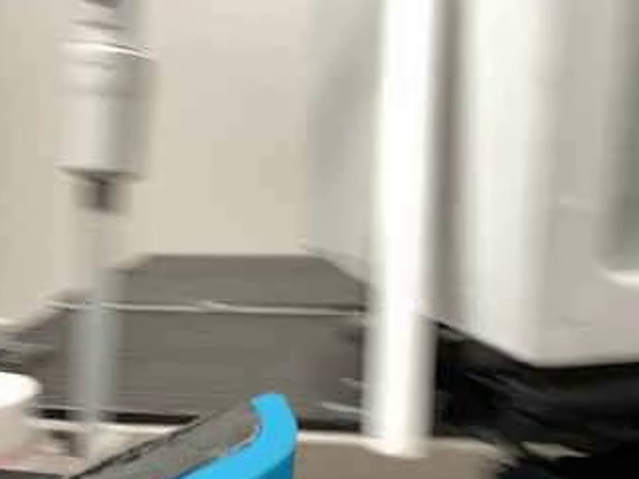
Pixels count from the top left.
Is the point at (363, 76) less than 0.99 m from the camera? (yes/no) Answer: Yes
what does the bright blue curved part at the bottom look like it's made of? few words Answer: plastic, by the look of it
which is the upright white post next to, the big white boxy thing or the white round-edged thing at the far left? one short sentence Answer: The upright white post is next to the big white boxy thing.
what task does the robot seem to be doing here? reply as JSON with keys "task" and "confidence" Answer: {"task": "moving the gripper around a bench with equipment on it, exact goal unclear", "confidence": "low"}
which one is more distant the point at (127, 228) or the spot near (101, 111)
Reply in plain English. Answer: The point at (127, 228).
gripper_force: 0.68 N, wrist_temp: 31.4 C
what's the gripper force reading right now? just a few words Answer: 0.68 N
